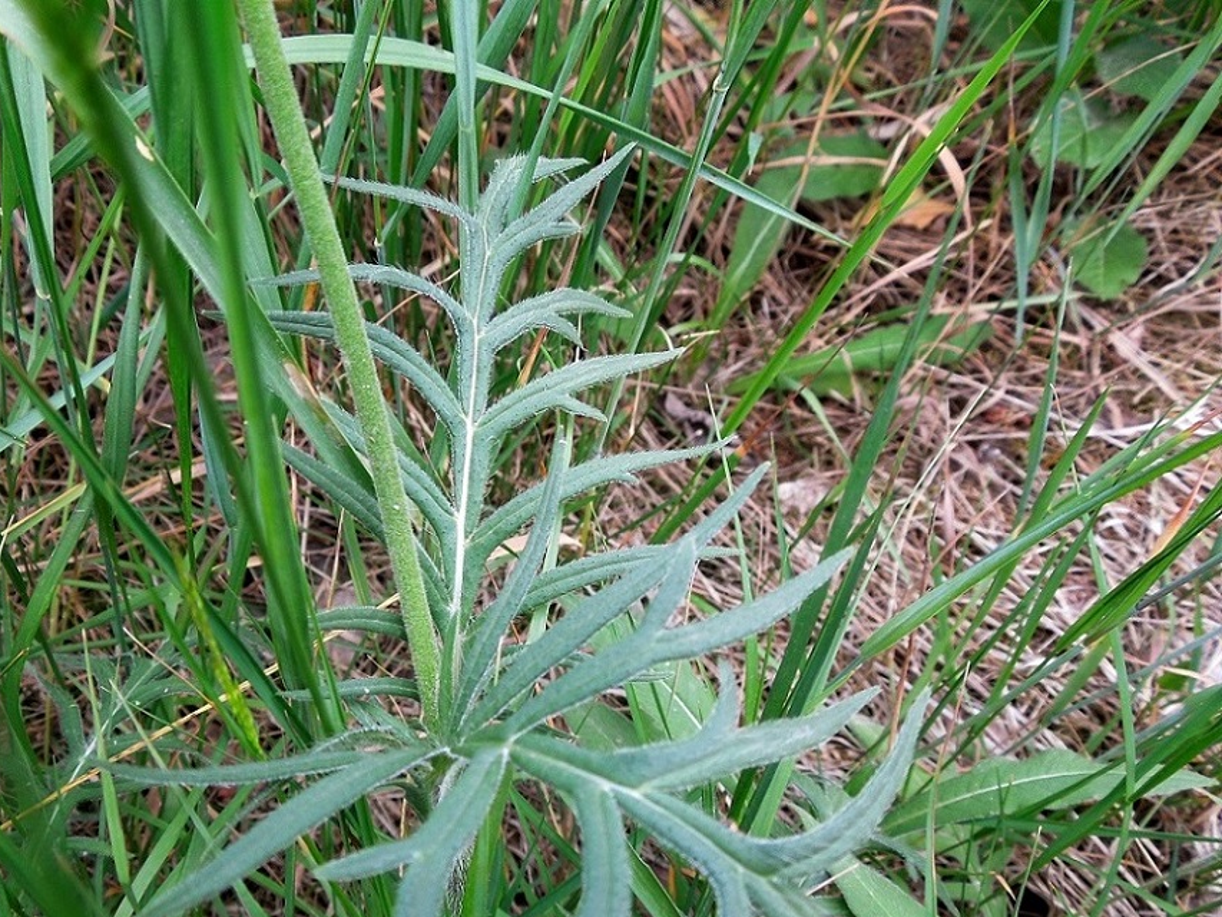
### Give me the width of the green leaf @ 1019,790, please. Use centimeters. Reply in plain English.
The width of the green leaf @ 1019,790 is 1.8 centimeters.

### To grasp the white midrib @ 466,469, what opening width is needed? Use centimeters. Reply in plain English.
The white midrib @ 466,469 measures 0.2 centimeters across.

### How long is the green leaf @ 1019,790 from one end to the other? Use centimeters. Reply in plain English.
The true length of the green leaf @ 1019,790, not its pixel size, is 9.8 centimeters.

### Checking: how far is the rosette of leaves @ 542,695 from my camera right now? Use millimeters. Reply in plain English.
Looking through the camera, the rosette of leaves @ 542,695 is about 361 millimeters away.

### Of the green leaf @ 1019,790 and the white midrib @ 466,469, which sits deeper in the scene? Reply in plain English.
When the green leaf @ 1019,790 and the white midrib @ 466,469 are compared by camera distance, the farther is the green leaf.

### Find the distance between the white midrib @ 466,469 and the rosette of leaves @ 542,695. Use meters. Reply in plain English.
Going straight from the white midrib @ 466,469 to the rosette of leaves @ 542,695 covers 0.104 meters.

